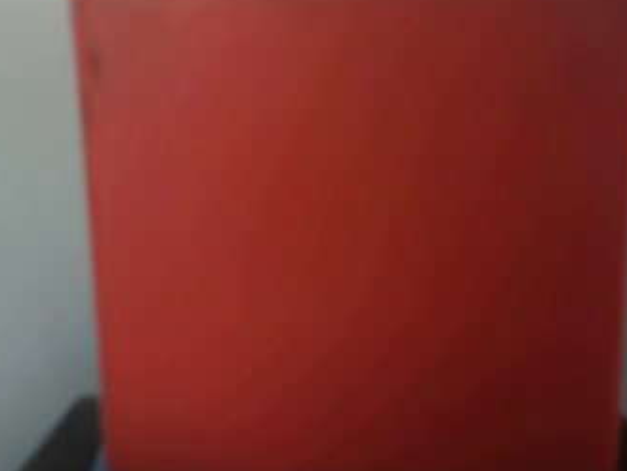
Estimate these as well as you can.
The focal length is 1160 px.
> Estimate the camera's range to point [164, 372]. [cm]
approx. 10.6 cm
> Tell which is farther away: point [225, 208] or point [10, 218].
point [10, 218]
> From where this photo was taken, how far away is point [103, 170], in cm?
approx. 9.9 cm
> How far does point [225, 204] lie from the point of view of this shot, in cm?
approx. 10.0 cm
